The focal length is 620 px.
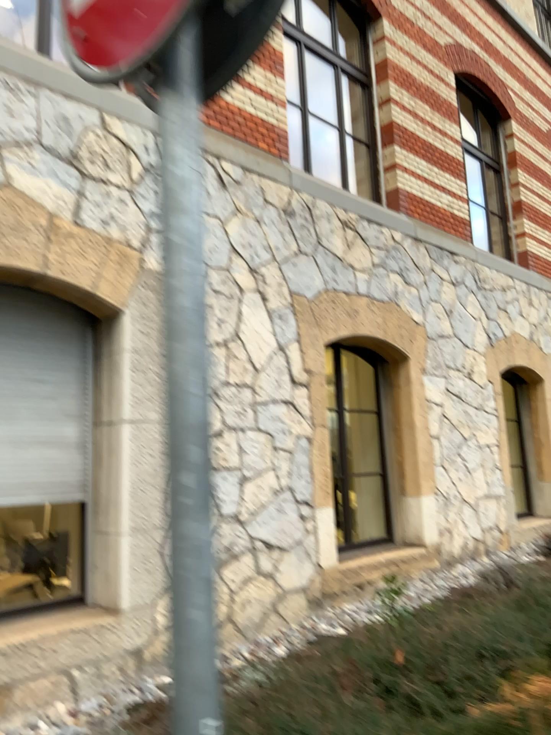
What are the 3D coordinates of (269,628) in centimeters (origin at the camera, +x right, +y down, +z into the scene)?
(-3, 190, 434)

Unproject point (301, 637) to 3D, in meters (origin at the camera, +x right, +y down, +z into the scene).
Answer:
(0.19, 1.93, 4.27)

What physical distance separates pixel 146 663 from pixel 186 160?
328 cm

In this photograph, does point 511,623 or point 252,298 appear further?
point 252,298

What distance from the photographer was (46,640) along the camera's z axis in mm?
3248

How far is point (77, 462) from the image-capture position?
3.92 m

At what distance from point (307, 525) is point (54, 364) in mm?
2257

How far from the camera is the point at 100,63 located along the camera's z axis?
1.10 m

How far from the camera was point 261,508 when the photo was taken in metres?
4.49

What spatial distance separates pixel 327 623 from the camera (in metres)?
4.43

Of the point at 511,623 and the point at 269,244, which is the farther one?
the point at 269,244

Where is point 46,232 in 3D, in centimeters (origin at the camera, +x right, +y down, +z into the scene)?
(-134, -74, 361)

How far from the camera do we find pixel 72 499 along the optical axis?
3.84 meters

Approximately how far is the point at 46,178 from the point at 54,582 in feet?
8.02

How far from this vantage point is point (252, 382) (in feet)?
14.9

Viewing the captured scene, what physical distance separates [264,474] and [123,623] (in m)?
1.46

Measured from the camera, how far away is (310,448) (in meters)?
4.94

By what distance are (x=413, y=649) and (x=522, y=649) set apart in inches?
20.0

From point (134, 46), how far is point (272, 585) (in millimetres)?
4048

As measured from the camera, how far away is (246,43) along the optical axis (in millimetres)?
1199
